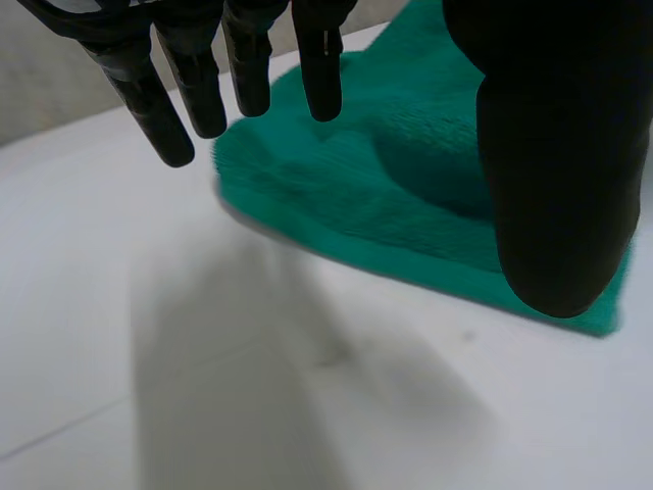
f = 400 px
### I want to know how far the spot at pixel (174, 252) is from the spot at pixel (94, 128).
[A] 186 mm
[B] 373 mm
[B]

### From where the camera sits, does the spot at pixel (395, 386) lie nearer than the spot at pixel (356, 31)?
[A] No
[B] Yes
[B]

### Is the spot at pixel (94, 128) farther from the camera than the spot at pixel (322, 259), or is it the other way around?
[A] the spot at pixel (322, 259)
[B] the spot at pixel (94, 128)
[B]

### Could you estimate how far the spot at pixel (303, 431) is from the camera?
[A] 140 mm
[B] 71 mm
[A]

### Distance from the spot at pixel (395, 386) to the spot at pixel (322, 259)?
[A] 83 mm
[B] 176 mm
[A]

### How much deeper does the spot at pixel (27, 65) sit in the image than the spot at pixel (174, 252)?
[A] 1074 mm
[B] 275 mm
[C] 543 mm
[B]

